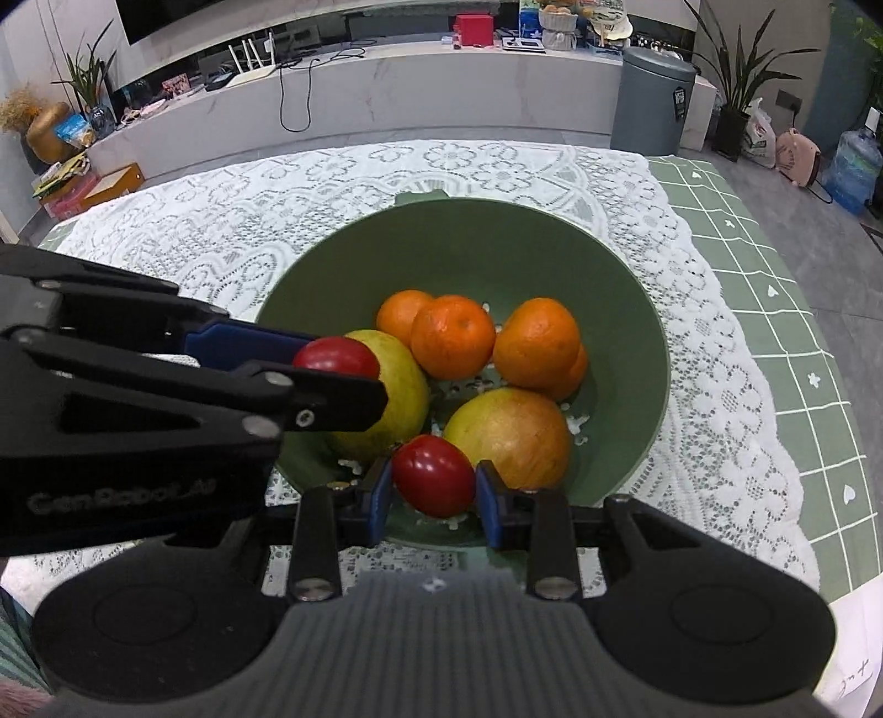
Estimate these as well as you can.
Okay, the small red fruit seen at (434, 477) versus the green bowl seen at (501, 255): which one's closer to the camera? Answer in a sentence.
Weighing the small red fruit seen at (434, 477) against the green bowl seen at (501, 255) for camera distance, the nearer is the small red fruit.

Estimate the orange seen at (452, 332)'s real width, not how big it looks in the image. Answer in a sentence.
The span of the orange seen at (452, 332) from edge to edge is 1.7 inches.

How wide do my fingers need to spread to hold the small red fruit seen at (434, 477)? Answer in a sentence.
A grasp on the small red fruit seen at (434, 477) requires a jaw opening of about 1.1 inches.

